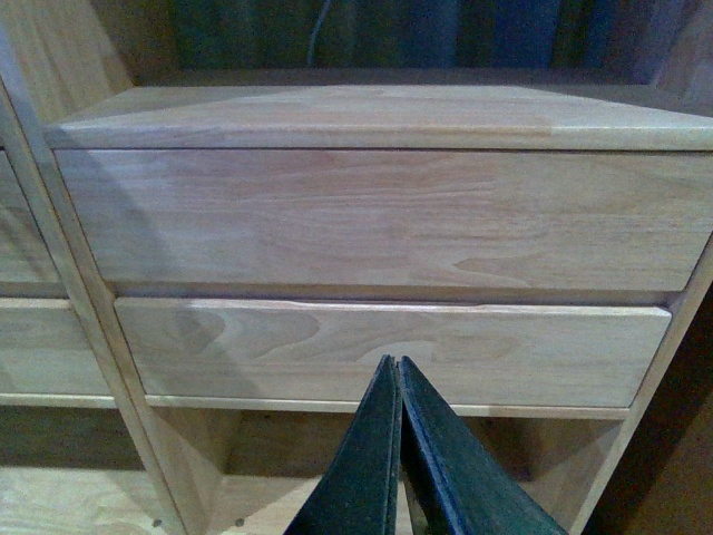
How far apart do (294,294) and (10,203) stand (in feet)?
0.89

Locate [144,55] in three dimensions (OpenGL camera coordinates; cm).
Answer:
(-25.7, 26.3, -53.2)

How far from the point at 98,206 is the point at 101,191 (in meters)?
0.02

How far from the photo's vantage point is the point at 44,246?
42.6 centimetres

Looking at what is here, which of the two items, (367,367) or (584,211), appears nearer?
(584,211)

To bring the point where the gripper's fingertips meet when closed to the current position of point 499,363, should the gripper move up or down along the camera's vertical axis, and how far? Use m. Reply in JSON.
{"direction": "down", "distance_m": 0.076}

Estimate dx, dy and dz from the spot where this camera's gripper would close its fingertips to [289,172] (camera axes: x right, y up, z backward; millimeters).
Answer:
(-63, 105, -265)

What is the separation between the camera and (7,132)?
0.36 meters

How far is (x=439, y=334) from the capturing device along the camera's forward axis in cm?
45.7

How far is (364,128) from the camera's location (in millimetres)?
343

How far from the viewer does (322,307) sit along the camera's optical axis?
449mm

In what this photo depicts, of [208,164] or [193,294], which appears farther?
[193,294]

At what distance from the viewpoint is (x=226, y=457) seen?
900 millimetres

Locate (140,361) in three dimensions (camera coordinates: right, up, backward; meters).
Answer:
(-0.248, -0.102, -0.508)

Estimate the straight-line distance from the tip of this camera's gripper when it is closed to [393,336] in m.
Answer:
0.36

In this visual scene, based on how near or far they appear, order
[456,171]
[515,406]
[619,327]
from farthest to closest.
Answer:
[515,406] > [619,327] > [456,171]

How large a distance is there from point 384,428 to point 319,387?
45.4 cm

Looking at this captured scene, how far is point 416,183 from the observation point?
365 mm

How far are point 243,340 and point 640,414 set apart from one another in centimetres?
46.5

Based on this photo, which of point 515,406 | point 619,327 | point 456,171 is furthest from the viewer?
point 515,406

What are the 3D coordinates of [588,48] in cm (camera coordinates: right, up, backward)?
(33.5, 32.4, -63.4)

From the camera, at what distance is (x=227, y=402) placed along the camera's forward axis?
1.766 feet

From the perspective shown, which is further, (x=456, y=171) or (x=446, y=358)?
(x=446, y=358)

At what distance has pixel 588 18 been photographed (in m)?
0.64

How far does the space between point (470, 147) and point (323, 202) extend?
127 millimetres

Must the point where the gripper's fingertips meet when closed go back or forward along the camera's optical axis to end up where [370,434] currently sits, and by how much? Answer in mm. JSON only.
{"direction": "back", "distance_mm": 28}

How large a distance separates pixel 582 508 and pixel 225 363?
0.55 metres
